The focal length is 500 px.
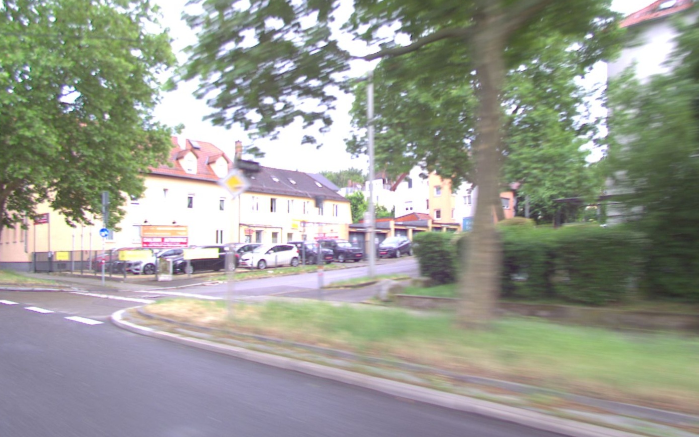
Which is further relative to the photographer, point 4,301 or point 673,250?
point 4,301

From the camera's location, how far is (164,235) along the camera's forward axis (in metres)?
27.1

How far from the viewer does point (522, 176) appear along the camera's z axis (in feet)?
69.6

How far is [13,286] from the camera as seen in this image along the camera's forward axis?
20.4m

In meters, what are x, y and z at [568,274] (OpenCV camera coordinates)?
(5.09, 1.27, 11.43)

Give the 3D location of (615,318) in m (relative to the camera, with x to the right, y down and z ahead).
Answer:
(5.31, 1.94, 9.78)

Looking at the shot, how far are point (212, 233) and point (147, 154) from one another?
19305 mm

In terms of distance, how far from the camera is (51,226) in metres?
37.6

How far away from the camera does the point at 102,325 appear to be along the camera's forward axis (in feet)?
33.2

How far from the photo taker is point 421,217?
5841 centimetres

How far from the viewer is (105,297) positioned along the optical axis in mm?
18237

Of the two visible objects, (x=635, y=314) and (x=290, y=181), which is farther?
(x=290, y=181)

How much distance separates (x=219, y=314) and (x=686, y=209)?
9.60 metres

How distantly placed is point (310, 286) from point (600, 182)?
13075mm

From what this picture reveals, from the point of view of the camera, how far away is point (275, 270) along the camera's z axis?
106ft

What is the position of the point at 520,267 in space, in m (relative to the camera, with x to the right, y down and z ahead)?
(4.30, 1.20, 12.44)

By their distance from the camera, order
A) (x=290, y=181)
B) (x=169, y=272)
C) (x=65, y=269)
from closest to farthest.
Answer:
(x=169, y=272) → (x=65, y=269) → (x=290, y=181)

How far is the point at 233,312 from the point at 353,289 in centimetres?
839

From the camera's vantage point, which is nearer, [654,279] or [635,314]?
[635,314]

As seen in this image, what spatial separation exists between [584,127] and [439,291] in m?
17.8

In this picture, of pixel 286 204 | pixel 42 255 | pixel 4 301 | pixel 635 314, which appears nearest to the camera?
pixel 635 314

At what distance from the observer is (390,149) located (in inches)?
947

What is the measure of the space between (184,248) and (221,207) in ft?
71.9
